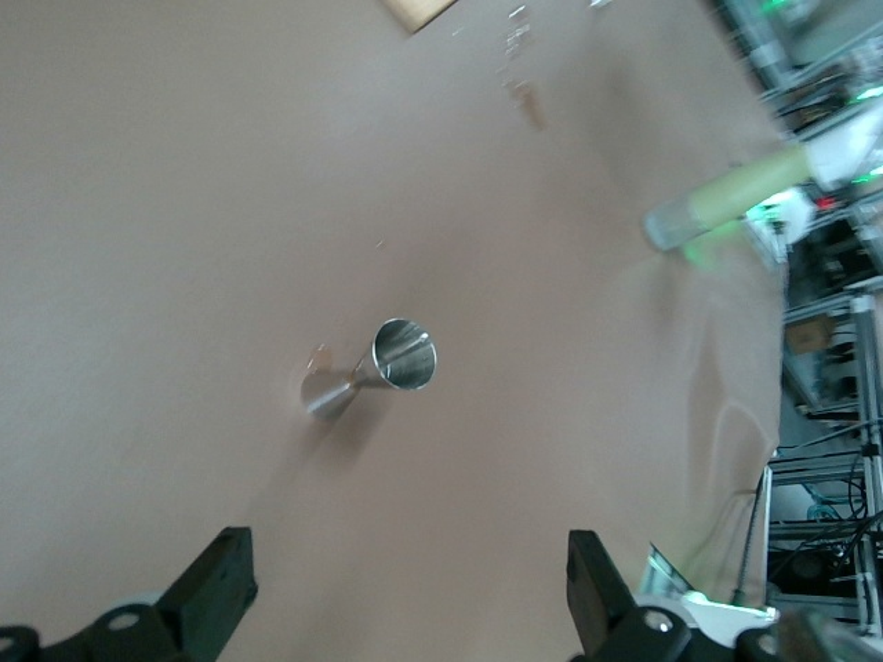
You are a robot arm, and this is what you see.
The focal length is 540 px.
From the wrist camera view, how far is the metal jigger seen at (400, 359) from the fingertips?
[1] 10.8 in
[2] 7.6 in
2
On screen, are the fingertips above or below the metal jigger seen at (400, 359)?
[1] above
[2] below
2
